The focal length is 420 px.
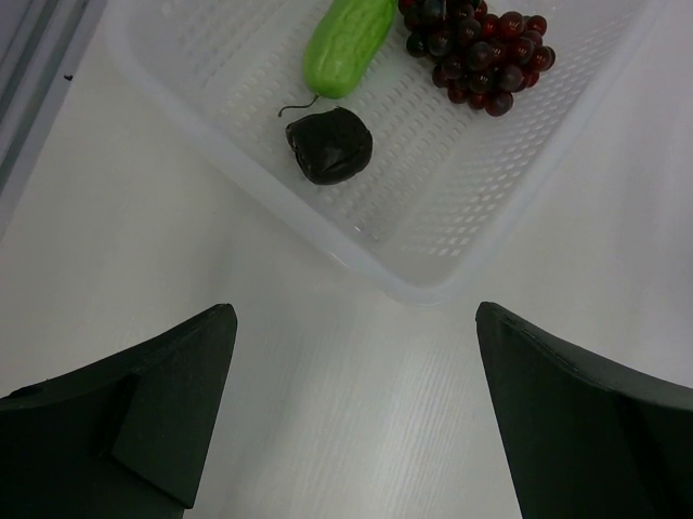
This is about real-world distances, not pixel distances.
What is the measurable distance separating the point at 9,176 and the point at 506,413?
375 millimetres

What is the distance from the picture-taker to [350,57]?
318 mm

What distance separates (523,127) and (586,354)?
281mm

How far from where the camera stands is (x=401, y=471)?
1.148ft

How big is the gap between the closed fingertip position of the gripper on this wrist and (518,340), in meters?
0.06

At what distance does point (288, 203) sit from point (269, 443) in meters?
0.20

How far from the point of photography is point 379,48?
13.54 inches

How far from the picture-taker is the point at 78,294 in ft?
1.03

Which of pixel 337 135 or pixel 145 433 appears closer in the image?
pixel 145 433

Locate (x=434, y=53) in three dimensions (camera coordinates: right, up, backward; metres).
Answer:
(0.066, 0.165, -0.334)

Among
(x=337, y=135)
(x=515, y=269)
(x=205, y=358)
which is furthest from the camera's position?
(x=515, y=269)

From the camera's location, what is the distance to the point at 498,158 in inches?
12.92

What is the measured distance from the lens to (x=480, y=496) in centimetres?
36.2

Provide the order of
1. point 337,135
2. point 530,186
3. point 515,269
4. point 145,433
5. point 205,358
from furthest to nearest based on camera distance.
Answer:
point 515,269
point 337,135
point 530,186
point 205,358
point 145,433

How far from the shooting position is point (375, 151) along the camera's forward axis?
0.36 metres

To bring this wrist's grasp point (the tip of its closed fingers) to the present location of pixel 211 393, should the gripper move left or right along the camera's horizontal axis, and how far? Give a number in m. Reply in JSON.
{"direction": "left", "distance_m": 0.043}

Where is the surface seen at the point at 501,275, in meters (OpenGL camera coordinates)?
(0.136, -0.014, -0.383)

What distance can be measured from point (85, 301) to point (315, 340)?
176 millimetres

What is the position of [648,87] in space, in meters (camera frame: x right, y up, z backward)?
(0.308, 0.180, -0.435)

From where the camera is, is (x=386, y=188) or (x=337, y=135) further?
(x=386, y=188)

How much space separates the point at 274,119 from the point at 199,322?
265 mm

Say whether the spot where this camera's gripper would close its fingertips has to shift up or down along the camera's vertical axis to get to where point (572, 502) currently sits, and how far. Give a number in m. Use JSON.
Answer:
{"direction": "down", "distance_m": 0.030}

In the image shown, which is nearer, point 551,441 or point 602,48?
point 551,441

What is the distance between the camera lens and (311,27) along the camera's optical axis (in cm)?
36.2

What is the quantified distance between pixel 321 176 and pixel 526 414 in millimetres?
236

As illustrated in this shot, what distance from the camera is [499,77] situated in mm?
330

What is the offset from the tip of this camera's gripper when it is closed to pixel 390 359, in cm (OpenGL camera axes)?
(3.1, -6.4, -20.7)
